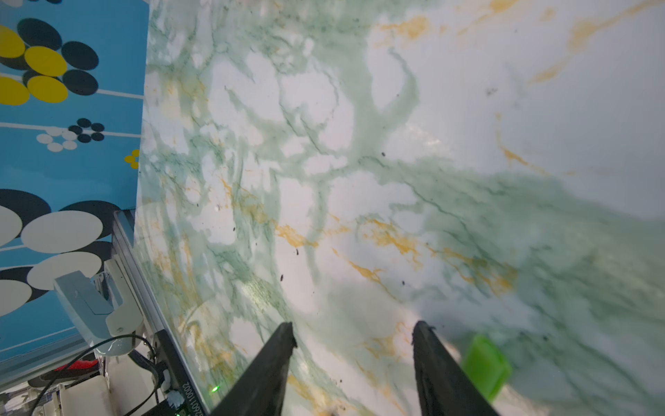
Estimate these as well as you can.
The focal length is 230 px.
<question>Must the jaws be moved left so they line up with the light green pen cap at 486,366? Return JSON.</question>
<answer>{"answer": false}</answer>
